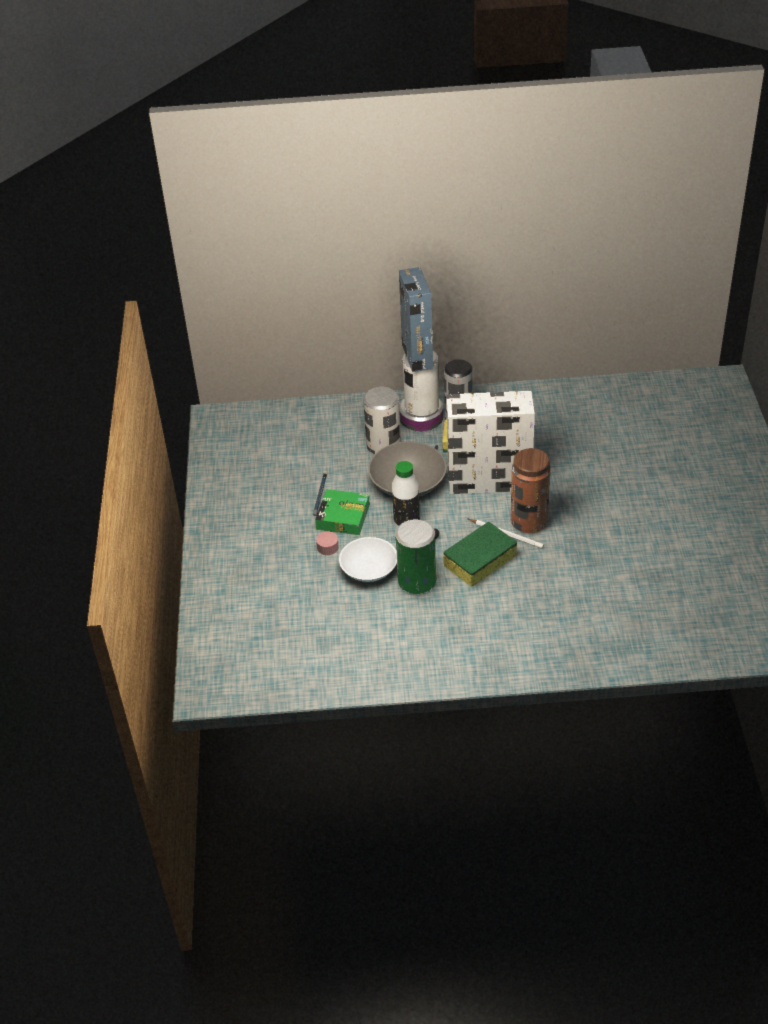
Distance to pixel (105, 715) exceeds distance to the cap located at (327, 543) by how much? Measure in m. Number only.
0.66
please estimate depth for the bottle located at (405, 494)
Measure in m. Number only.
2.44
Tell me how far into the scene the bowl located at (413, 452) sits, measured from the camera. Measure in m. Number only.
2.63
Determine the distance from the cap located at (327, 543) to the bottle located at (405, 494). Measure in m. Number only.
0.16
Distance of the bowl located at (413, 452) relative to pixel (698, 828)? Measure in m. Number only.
0.98
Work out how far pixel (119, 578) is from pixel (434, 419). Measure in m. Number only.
0.75
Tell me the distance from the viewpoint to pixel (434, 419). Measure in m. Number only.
2.69
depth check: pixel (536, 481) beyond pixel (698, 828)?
No
